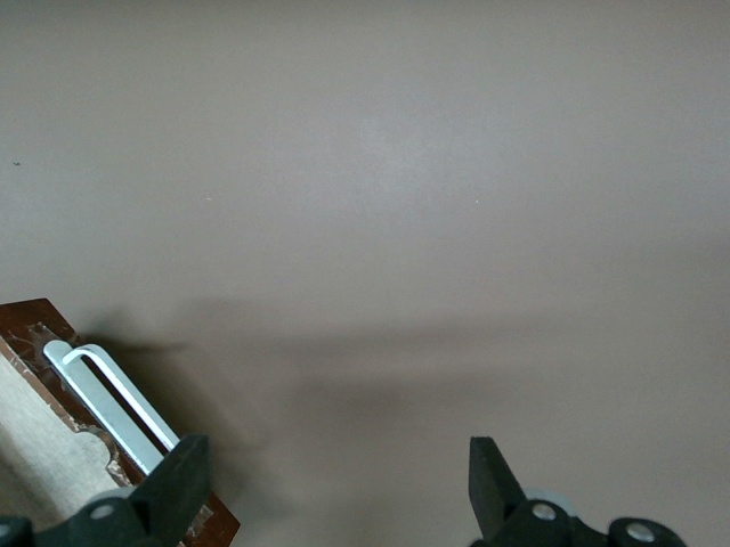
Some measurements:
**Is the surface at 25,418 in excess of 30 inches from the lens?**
no

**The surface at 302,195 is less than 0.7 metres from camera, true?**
yes

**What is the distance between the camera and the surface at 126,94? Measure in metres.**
Roughly 0.537 metres from the viewpoint.

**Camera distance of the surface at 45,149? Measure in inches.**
Its depth is about 21.9 inches.

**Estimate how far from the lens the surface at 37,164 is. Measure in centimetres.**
Roughly 55.9 centimetres.

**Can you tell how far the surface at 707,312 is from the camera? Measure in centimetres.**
Looks like 52.3 centimetres.

